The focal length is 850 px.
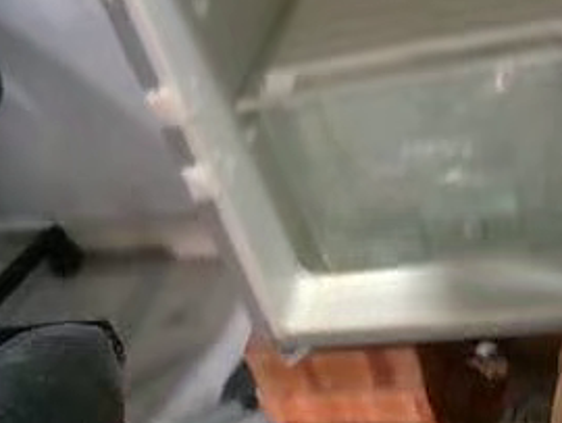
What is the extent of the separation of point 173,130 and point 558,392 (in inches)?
17.22

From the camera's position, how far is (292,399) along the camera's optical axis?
1000mm

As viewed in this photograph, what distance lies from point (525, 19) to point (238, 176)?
30.8cm

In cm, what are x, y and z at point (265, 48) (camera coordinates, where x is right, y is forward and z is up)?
(-1.4, 87.6, 16.0)

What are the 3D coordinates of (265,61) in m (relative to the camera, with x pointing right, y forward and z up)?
(-0.014, 0.847, 0.143)

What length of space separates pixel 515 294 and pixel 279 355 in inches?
10.76

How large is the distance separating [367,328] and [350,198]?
13.6 cm

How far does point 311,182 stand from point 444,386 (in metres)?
0.291

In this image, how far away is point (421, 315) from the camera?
33.26 inches

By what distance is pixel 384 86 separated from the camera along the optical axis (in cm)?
79.9

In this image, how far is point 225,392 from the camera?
1220 mm

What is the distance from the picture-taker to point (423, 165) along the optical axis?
0.849 metres

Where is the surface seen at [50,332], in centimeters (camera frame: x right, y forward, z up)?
(-2.6, 9.8, -1.4)

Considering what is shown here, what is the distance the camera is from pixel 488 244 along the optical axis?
881mm

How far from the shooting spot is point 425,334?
0.850 metres

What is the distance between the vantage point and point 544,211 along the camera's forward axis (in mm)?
850

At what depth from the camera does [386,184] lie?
0.871 m

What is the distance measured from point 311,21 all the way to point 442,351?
386 mm
